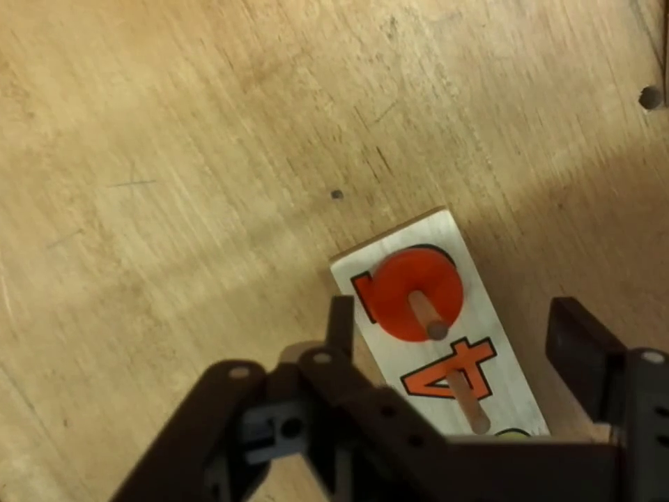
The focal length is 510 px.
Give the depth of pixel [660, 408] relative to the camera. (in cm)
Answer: Pixel [660, 408] sits 9.2 cm from the camera.
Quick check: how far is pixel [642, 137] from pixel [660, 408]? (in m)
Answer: Going straight from pixel [642, 137] to pixel [660, 408] covers 0.151 m.
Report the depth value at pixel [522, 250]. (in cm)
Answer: The distance from the camera to pixel [522, 250] is 21.4 cm.
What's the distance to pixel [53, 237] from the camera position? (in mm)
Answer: Looking through the camera, pixel [53, 237] is about 219 mm away.
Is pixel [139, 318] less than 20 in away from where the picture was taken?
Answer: Yes
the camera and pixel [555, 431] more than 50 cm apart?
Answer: No
